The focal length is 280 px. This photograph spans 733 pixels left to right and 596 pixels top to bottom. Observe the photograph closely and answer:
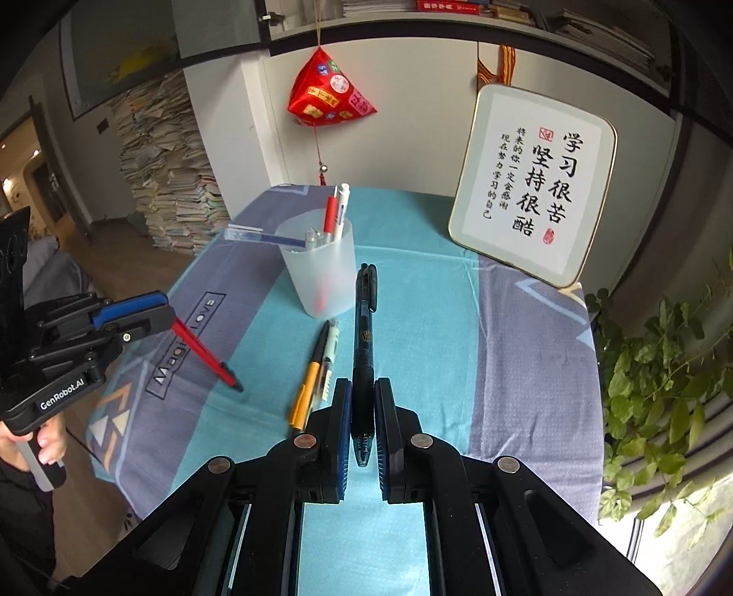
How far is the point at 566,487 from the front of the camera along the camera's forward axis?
0.542 ft

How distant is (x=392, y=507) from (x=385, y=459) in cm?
15.5

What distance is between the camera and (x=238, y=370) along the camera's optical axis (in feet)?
0.895

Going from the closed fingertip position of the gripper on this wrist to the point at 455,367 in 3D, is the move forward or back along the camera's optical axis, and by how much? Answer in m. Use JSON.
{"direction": "forward", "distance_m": 0.130}

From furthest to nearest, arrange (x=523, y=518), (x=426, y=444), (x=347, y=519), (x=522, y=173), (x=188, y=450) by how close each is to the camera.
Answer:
1. (x=522, y=173)
2. (x=188, y=450)
3. (x=347, y=519)
4. (x=426, y=444)
5. (x=523, y=518)

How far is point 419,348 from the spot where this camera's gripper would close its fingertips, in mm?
157

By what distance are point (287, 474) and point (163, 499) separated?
0.843 feet

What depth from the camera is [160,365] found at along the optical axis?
27.8 centimetres

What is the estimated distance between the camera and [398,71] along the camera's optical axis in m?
0.446

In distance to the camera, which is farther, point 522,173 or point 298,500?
point 522,173

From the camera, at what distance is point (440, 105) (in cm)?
48.7

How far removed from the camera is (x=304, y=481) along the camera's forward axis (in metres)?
0.068

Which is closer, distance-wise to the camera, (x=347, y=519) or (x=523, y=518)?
(x=523, y=518)

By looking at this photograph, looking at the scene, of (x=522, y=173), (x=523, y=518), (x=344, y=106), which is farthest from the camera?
(x=344, y=106)

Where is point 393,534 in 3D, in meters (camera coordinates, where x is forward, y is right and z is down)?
(0.169, 0.022, 0.172)

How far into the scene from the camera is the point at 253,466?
0.231 ft

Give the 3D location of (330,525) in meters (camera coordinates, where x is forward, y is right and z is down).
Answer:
(0.177, -0.027, 0.168)

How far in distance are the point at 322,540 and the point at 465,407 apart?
168mm

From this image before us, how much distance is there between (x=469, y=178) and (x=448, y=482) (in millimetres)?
366

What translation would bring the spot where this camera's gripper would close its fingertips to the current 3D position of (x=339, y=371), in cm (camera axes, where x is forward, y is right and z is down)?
(13.8, -2.5, 1.9)

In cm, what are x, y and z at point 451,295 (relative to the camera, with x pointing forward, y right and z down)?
(31.6, 10.0, -2.0)

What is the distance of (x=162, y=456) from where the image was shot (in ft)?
0.690

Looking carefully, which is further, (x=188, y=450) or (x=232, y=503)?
(x=188, y=450)

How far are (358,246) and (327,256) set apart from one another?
142mm

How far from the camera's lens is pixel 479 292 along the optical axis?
1.031ft

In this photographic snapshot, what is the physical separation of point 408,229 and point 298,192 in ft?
0.840

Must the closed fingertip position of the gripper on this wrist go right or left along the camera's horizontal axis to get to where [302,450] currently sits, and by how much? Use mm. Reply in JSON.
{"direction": "left", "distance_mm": 19}
